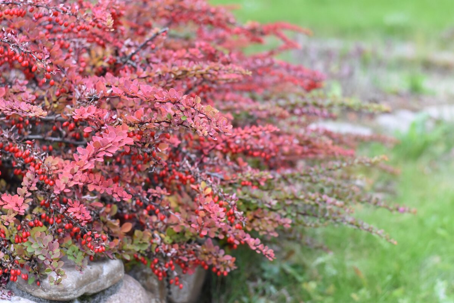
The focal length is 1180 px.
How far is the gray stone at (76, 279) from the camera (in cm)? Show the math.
Opposite edges: (20, 289), (122, 262)
Physical size ≈ 18.0 cm
Apparent size = √((122 - 20)² + (289 - 262)²) = 106 px
Depth = focal length · physical size / apparent size = 1180 · 18.0 / 106 = 200.4 cm
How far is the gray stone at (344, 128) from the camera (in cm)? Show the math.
Opposite edges: (312, 123), (372, 133)
Physical size ≈ 21.8 cm
Apparent size = √((372 - 312)² + (133 - 123)²) = 61 px
Depth = focal length · physical size / apparent size = 1180 · 21.8 / 61 = 421.7 cm
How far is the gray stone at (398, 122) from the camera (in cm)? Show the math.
Opposite edges: (375, 118), (416, 116)
Physical size ≈ 15.5 cm
Apparent size = √((416 - 375)² + (118 - 116)²) = 41 px
Depth = focal length · physical size / apparent size = 1180 · 15.5 / 41 = 446.1 cm
